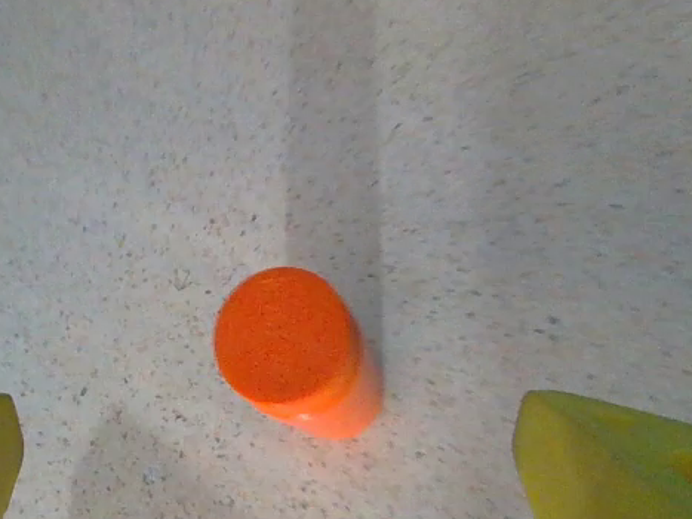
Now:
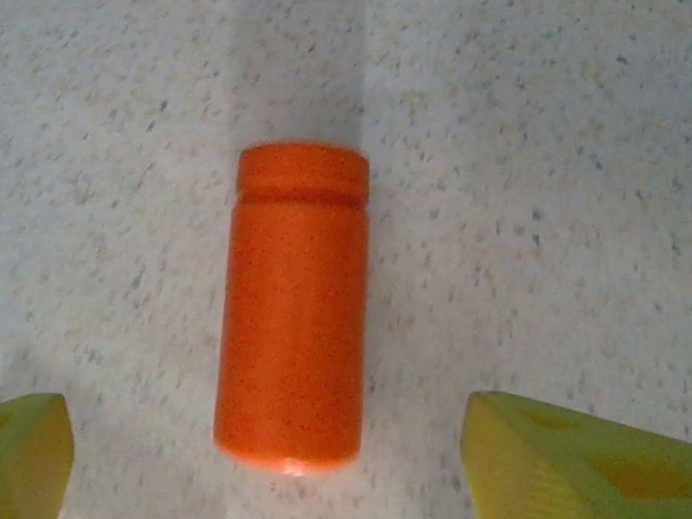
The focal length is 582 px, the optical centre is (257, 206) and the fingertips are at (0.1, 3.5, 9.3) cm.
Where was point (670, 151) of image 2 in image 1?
[655, 277]
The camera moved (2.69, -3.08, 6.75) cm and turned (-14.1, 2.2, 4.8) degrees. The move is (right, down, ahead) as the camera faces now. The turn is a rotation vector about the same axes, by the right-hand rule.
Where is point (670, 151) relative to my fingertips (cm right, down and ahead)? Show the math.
Match in image 1: (655, 277)
Lens distortion: small
With the camera's turn undone = (655, 277) rotated by (14.1, -2.2, -4.8) degrees = (624, 101)
Disparity in y = 101 - 151 = -50 px
Pixels from centre = 101 - 206 = -105 px
Depth = (focal length * move down - pixels from centre * move ahead) / disparity = (582 * (-3.08) - (-105) * 6.75) / (-50) = (-1792.56 - (-708.75)) / (-50) = -1083.81 / (-50) = 21.7 cm
Right of the camera ~ 15.7 cm
Down from the camera ~ -2.0 cm
From the fingertips = (right, down, depth) - fingertips = (15.7, -2.0, 21.7) - (0.1, 3.5, 9.3) = (15.6, -5.5, 12.4) cm
If I closed now, would that point be between the fingertips? no
